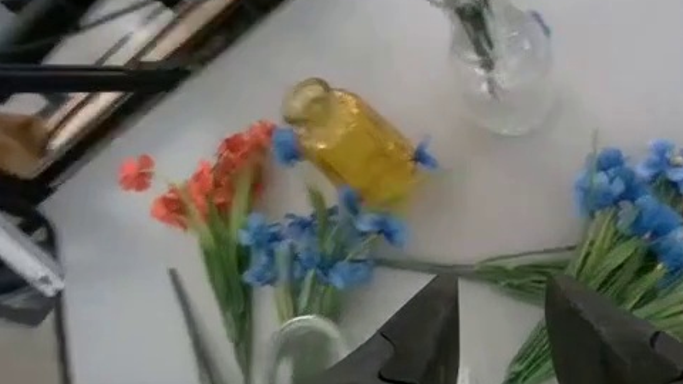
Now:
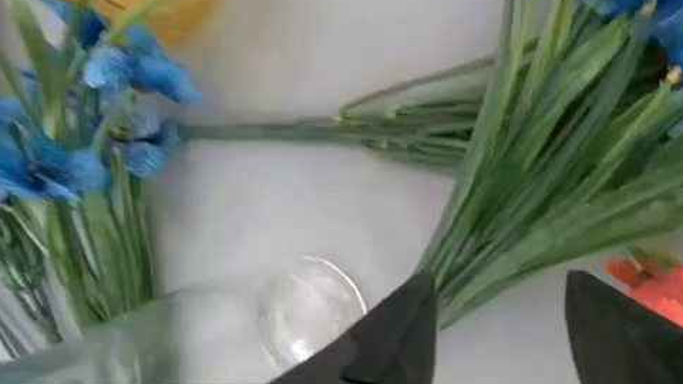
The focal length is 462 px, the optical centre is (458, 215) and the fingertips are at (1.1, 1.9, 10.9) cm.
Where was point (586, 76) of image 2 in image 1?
[617, 262]
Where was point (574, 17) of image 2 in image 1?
[613, 234]
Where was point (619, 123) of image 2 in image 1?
[632, 286]
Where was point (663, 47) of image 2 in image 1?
[654, 253]
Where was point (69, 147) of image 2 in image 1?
[335, 257]
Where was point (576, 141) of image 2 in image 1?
[611, 291]
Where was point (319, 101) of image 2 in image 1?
[463, 256]
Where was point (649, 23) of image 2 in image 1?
[647, 242]
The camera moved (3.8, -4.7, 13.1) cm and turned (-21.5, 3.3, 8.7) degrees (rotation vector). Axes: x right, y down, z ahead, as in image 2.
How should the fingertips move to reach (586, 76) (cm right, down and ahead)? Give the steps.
In image 1: (617, 262)
Lens distortion: small, but the point shifts too little to triangulate reliably
Depth ≈ 13.1 cm
Right of the camera = (x − centre x) × depth ÷ focal length = (586 − 458) × 13.1 ÷ 462 = 3.6 cm
Down from the camera = (y − centre y) × depth ÷ focal length = (76 − 215) × 13.1 ÷ 462 = -3.9 cm
From the fingertips = (right, down, depth) − fingertips = (3.6, -3.9, 13.1) − (1.1, 1.9, 10.9) = (2.5, -5.8, 2.2) cm
Between the fingers? no
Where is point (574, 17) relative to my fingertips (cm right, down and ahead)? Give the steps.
In image 1: (613, 234)
Lens distortion: small
With the camera's turn undone = (613, 234) rotated by (21.5, -3.3, -8.7) degrees = (580, 33)
Parallax in y = 33 − 17 = 16 px
Pixels from centre = 33 − 215 = -182 px
Depth = (focal length × move down − pixels from centre × move ahead) ÷ parallax = (462 × (-4.7) − (-182) × 13.1) ÷ 16 = (-2171.4 − (-2384.2)) ÷ 16 = 212.8 ÷ 16 = 13.3 cm
Right of the camera = (x − centre x) × depth ÷ focal length = (574 − 458) × 13.3 ÷ 462 = 3.3 cm
Down from the camera = (y − centre y) × depth ÷ focal length = (17 − 215) × 13.3 ÷ 462 = -5.7 cm
From the fingertips = (right, down, depth) − fingertips = (3.3, -5.7, 13.3) − (1.1, 1.9, 10.9) = (2.2, -7.6, 2.4) cm
Between the fingers? no
